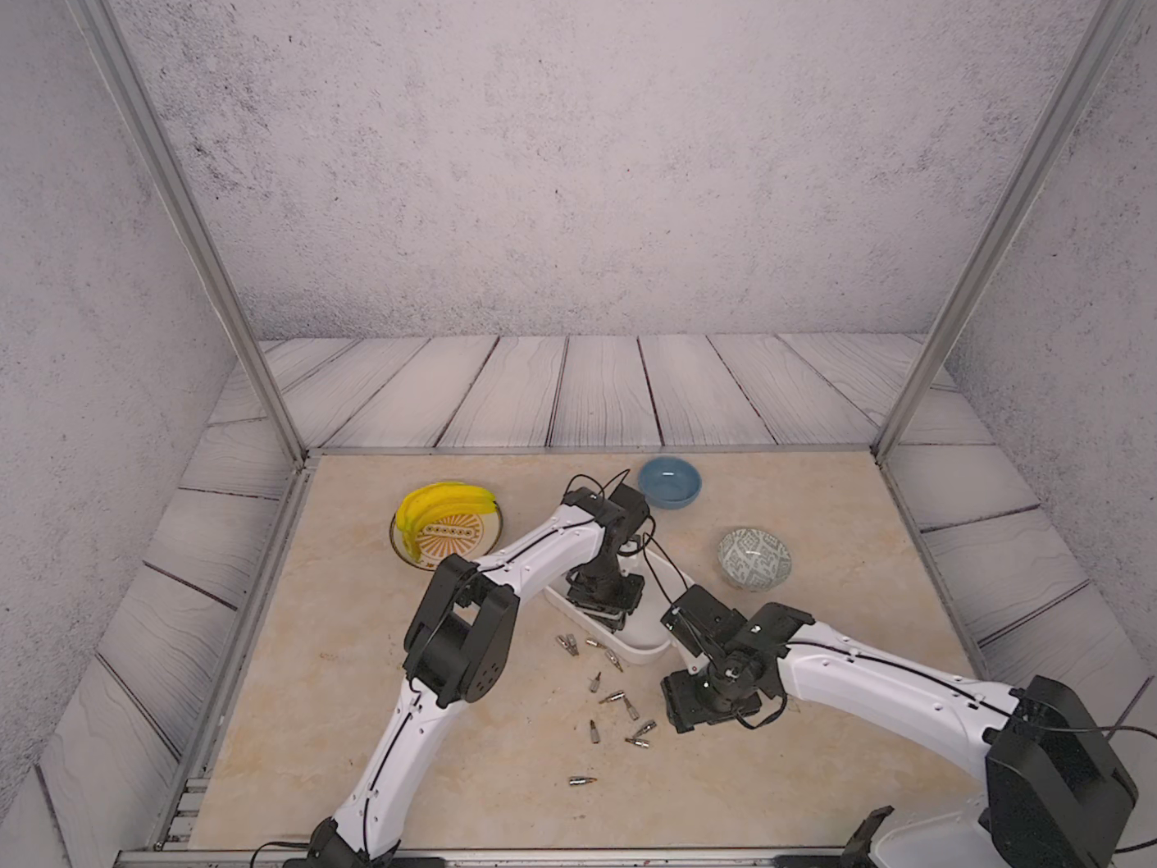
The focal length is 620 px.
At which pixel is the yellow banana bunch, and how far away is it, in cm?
(421, 505), 107.5 cm
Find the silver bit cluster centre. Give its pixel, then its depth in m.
(611, 657), 0.939 m
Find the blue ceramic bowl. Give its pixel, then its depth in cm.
(667, 481), 116.2 cm
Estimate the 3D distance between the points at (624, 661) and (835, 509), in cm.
51.3
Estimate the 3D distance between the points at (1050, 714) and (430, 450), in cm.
105.2
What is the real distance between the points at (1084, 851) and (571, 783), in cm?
54.2
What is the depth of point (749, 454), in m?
1.233
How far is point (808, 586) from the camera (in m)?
1.031
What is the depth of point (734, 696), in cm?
68.9
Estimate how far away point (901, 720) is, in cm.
49.7
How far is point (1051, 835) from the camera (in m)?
0.413
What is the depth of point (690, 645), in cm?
69.2
